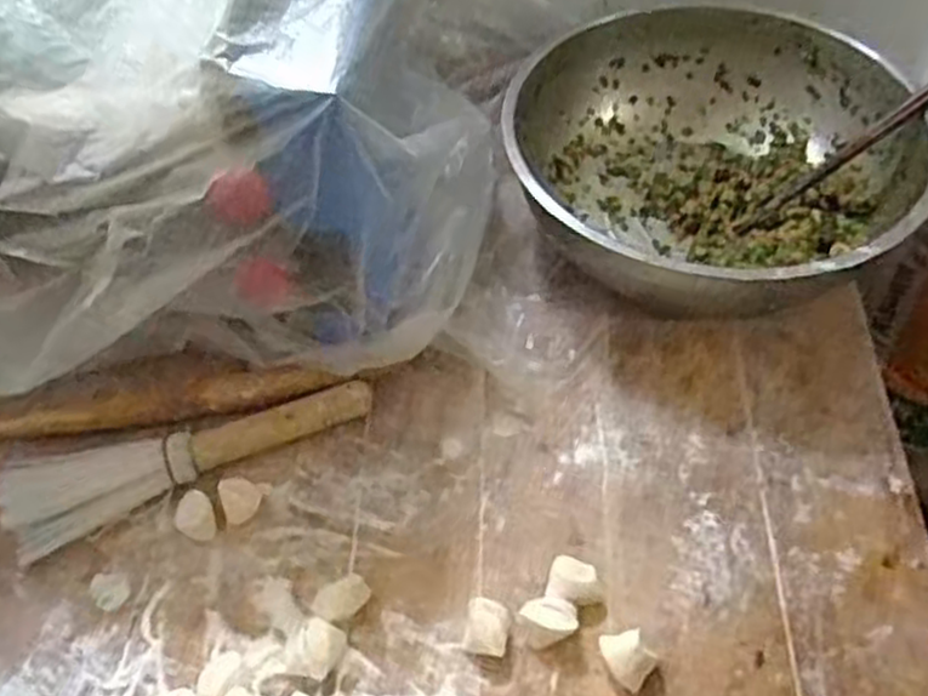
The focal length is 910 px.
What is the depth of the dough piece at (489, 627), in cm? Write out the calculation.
Opposite edges: (485, 597), (485, 659)
Actual size ≈ 3.6 cm
Size in pixels = 659 − 597 = 62 px
Distance = focal length × actual size / size in pixels = 910 × 3.6 / 62 = 52.8 cm
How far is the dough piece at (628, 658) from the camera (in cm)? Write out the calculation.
Opposite edges: (600, 635), (639, 693)
Actual size ≈ 4.0 cm
Size in pixels = √((639 − 600)² + (693 − 635)²) = 70 px
Distance = focal length × actual size / size in pixels = 910 × 4.0 / 70 = 52.0 cm
